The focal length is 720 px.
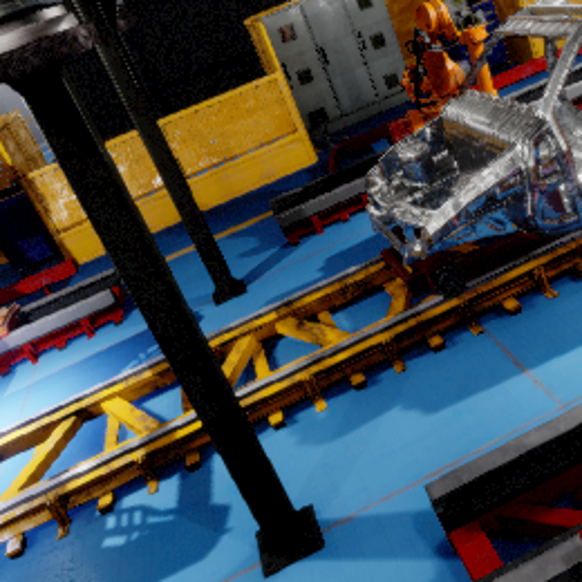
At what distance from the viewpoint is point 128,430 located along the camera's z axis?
6.22 m

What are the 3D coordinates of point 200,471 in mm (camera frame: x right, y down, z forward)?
(-596, 1242, 5302)

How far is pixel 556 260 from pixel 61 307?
19.2 feet

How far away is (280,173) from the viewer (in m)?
11.1

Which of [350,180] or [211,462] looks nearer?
[211,462]

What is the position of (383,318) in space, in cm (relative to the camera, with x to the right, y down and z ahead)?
(76, 20, 562)

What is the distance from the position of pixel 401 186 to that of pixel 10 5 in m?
4.28

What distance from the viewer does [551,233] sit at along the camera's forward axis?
5.24 m

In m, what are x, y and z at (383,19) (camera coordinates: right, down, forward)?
(1.62, -4.65, 11.70)

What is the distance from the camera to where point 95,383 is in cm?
728

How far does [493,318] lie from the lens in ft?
17.7

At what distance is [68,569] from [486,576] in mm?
2950

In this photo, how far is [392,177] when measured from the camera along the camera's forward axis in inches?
256

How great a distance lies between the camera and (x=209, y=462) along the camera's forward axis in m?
5.35

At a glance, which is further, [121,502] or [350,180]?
[350,180]

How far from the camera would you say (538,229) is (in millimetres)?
5083

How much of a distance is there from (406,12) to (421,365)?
361 inches

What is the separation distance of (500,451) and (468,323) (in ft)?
6.19

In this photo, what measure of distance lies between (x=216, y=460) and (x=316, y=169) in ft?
20.7

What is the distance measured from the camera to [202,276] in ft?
28.5
